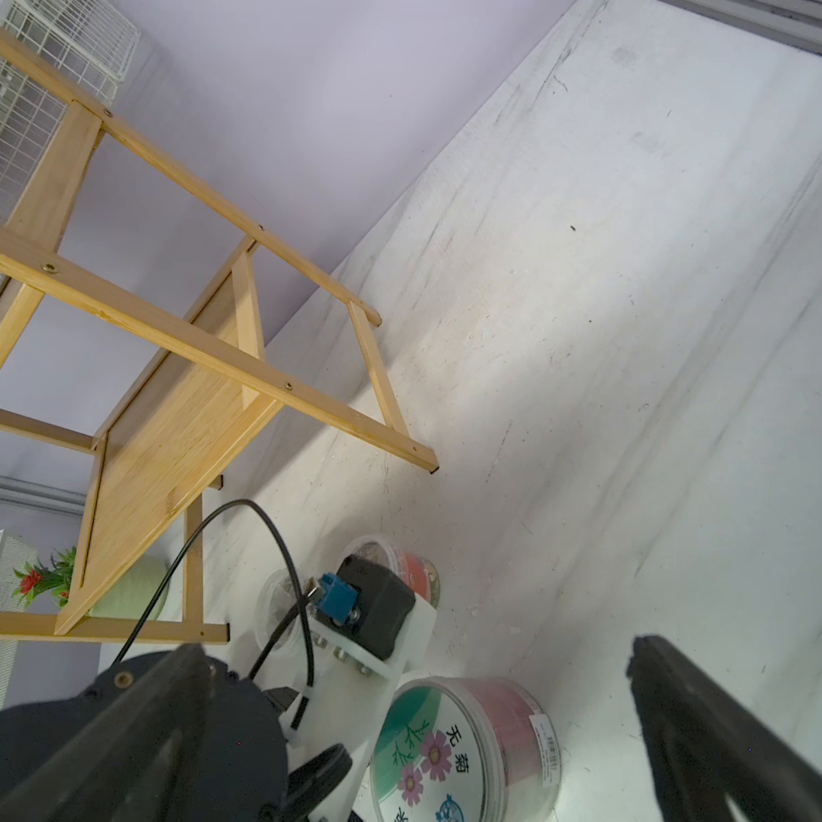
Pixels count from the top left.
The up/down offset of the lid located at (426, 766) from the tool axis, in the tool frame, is 192 mm down.
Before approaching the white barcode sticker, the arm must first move 81 mm to the right and 219 mm down.
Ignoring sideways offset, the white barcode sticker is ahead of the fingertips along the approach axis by 102 mm.
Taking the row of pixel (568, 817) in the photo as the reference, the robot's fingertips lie above it.
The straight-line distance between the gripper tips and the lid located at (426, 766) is 208 mm.
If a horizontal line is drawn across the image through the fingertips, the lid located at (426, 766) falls below it.
